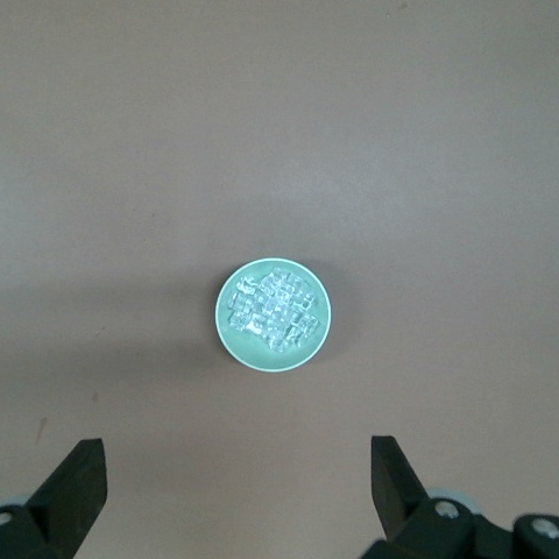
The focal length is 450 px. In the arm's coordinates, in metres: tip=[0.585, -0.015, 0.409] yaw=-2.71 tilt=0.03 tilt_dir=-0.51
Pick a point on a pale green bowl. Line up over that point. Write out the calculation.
Pale green bowl: pixel (274, 316)
Going straight down, the gripper lands at: (262, 302)
Error right in the picture ≈ 0.014 m
Error up in the picture ≈ -0.018 m
Picture right, in the arm's axes = (cos(yaw), sin(yaw)) = (cos(-2.71), sin(-2.71)) = (-0.908, -0.418)
Picture up, in the arm's axes = (-sin(yaw), cos(yaw)) = (0.418, -0.908)
Move = error right × picture right + error up × picture up = 0.014 × (-0.908, -0.418) + (-0.018) × (0.418, -0.908) = (-0.020, 0.010) m
Target = tip + move = (0.585, -0.015) + (-0.020, 0.010) = (0.565, -0.005) m
Length of the move = √((-0.020)² + 0.010²) = 0.022 m
Already lined up (within 0.02 m)? 0.022 ≥ 0.02, so no
